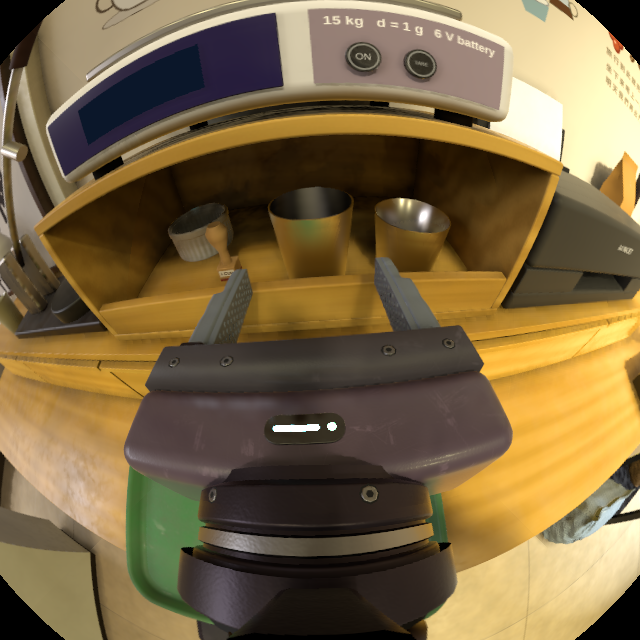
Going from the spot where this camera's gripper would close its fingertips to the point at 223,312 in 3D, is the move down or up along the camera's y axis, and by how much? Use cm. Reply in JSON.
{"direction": "down", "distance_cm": 2.6}

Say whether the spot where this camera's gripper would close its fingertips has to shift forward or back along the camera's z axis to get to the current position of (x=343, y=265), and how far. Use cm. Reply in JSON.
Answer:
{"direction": "forward", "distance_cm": 6.9}

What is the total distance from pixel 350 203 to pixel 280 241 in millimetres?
71

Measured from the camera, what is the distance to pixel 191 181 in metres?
0.339

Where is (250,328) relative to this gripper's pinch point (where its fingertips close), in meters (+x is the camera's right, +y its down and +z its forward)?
(-0.059, 0.038, 0.063)

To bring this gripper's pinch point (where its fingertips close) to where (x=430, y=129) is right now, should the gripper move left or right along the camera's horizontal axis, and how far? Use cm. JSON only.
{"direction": "right", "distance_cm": 6.5}

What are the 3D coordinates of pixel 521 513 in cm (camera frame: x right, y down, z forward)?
(28.3, 27.2, 18.3)

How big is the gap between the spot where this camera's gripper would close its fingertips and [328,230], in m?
0.047

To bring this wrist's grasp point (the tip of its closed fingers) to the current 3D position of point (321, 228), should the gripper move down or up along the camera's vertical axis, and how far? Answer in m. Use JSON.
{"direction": "up", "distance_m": 0.040}

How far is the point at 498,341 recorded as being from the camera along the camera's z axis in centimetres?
22.8

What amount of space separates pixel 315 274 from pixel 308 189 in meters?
0.088

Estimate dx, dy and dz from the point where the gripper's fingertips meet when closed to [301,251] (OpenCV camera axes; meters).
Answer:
(-0.010, -0.027, 0.038)

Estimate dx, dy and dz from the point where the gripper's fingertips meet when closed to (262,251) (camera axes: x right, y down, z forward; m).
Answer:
(-0.067, -0.057, 0.136)

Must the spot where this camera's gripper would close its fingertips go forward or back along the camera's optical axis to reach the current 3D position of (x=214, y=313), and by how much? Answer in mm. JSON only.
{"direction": "back", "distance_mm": 45}

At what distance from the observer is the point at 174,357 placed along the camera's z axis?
0.248ft

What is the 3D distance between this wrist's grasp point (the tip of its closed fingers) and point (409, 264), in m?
0.104

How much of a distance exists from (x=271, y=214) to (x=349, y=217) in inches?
2.52

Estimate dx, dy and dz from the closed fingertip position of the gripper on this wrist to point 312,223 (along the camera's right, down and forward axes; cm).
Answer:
(0.0, -4.2, 1.4)

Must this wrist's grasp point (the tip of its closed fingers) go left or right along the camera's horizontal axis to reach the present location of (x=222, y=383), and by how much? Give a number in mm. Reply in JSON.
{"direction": "left", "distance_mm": 23}

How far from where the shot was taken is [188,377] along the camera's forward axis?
68mm
